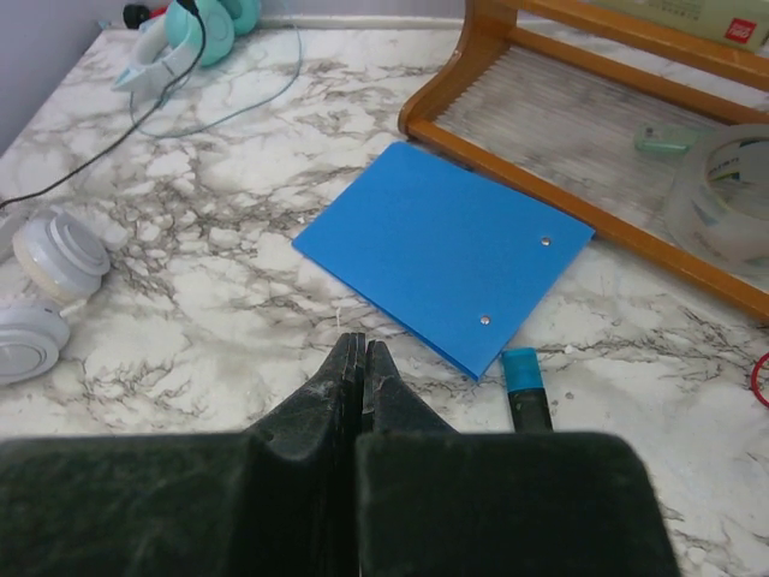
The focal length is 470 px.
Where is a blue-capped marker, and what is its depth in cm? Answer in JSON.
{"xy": [526, 397], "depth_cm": 34.3}
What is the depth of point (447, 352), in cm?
36.6
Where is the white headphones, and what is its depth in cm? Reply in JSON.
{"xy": [65, 259], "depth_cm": 43.0}
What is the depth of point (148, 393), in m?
0.417
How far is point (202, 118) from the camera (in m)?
0.584
